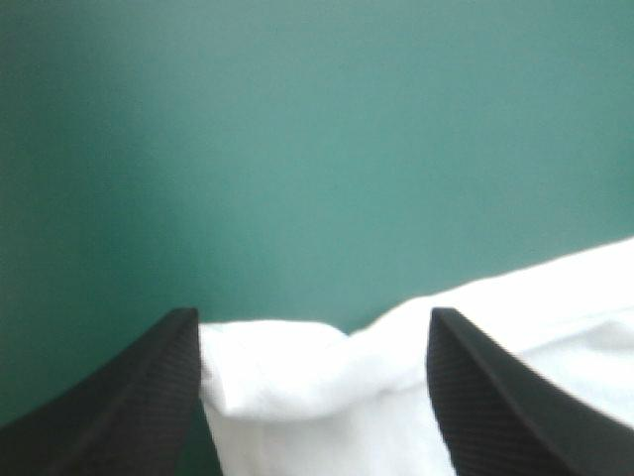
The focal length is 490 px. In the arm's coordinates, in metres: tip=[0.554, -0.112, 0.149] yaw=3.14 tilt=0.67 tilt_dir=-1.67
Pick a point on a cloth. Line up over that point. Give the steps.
Cloth: at (304, 399)
Spot straight below the gripper: (306, 351)
Offset right in the picture ≈ -0.001 m
Offset up in the picture ≈ -0.017 m
Picture right, in the arm's axes = (cos(yaw), sin(yaw)) = (cos(3.14), sin(3.14)) = (-1.000, 0.002)
Picture up, in the arm's axes = (-sin(yaw), cos(yaw)) = (-0.002, -1.000)
Move = offset right × picture right + offset up × picture up = -0.001 × (-1.000, 0.002) + (-0.017) × (-0.002, -1.000) = (0.001, 0.017) m
Goal = tip + move = (0.554, -0.112) + (0.001, 0.017) = (0.555, -0.095) m
Length of the move = √(0.001² + 0.017²) = 0.017 m
Lined up to begin with (within 0.02 m)? 0.017 < 0.02, so yes
